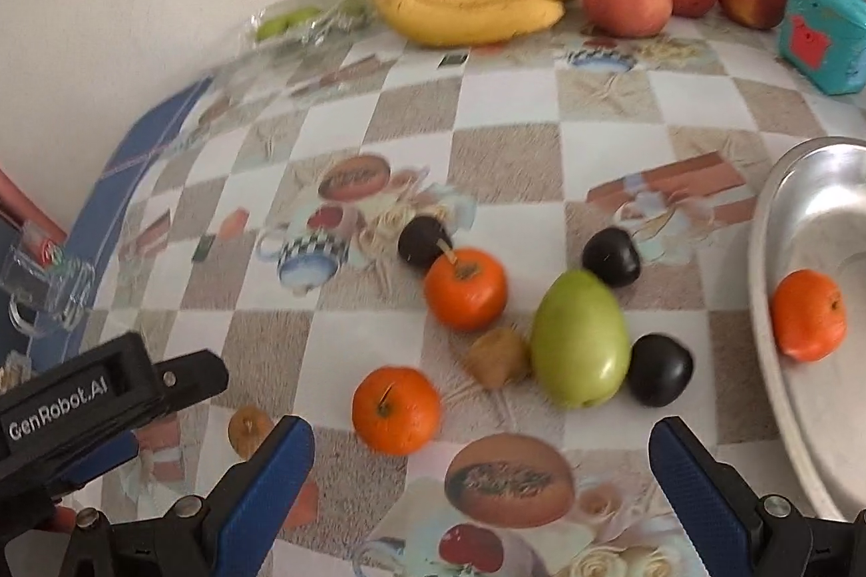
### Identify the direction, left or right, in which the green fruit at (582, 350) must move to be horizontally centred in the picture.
left

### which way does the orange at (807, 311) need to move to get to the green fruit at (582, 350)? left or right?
left

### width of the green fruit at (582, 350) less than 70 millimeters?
yes

